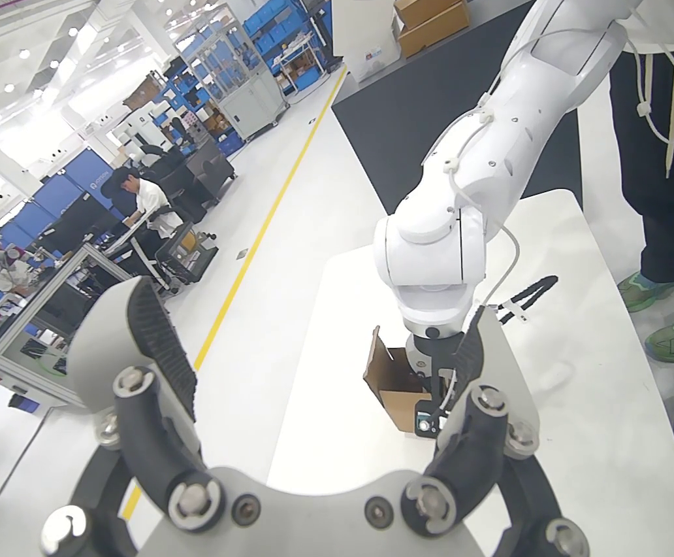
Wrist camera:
the point at (44, 284) z distance from camera: 2.35 m
depth at the point at (46, 292): 2.34 m
foreground pick, the point at (251, 259) vs the point at (614, 181): the point at (614, 181)
range to the point at (280, 65): 5.98 m
the point at (221, 304) depth value: 2.45 m
true distance the point at (44, 280) to the point at (44, 284): 0.40 m
distance from camera to the point at (44, 280): 2.62 m
the point at (614, 181) to the point at (280, 65) straight line: 6.27 m
